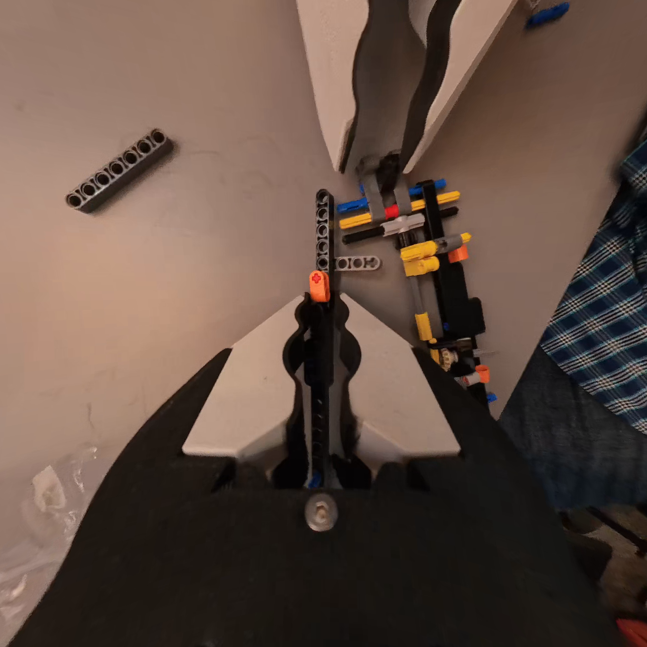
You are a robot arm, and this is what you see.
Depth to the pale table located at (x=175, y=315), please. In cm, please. Estimated at 14.5 centimetres.
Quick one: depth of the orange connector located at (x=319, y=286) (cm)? Maybe 13.5 centimetres.
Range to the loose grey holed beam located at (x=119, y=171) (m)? About 0.132 metres from the camera.
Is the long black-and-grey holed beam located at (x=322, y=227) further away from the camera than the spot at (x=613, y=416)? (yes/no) No
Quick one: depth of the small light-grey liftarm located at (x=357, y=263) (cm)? Estimated at 15.5 centimetres.
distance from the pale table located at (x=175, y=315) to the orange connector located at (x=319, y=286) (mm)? 79 millimetres or so.
